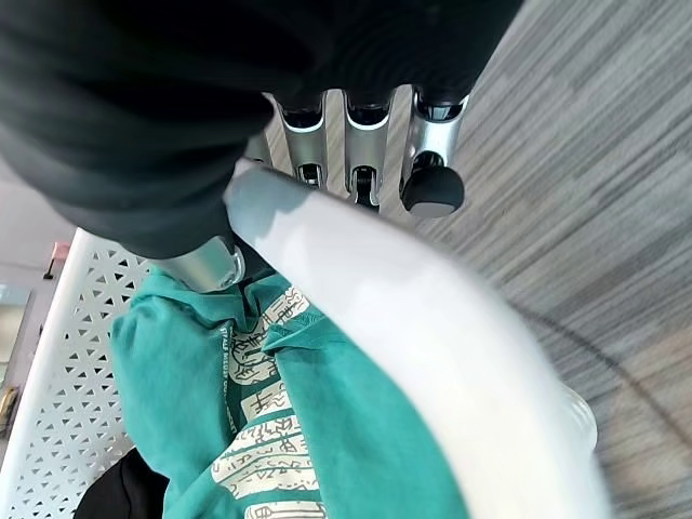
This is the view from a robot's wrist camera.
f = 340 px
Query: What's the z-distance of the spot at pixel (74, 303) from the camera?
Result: The camera is 17.1 cm from the spot at pixel (74, 303).
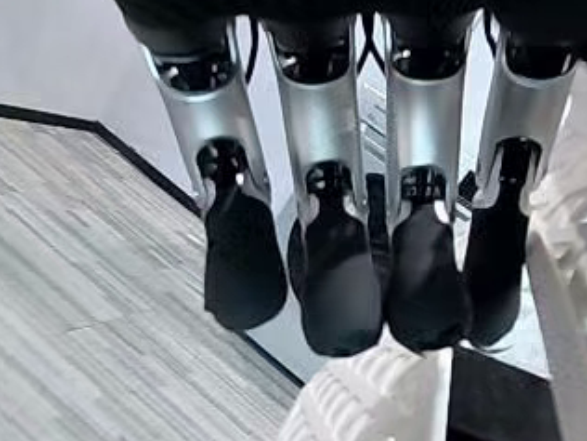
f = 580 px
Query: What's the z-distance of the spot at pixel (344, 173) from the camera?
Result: The camera is 11.4 cm from the spot at pixel (344, 173).
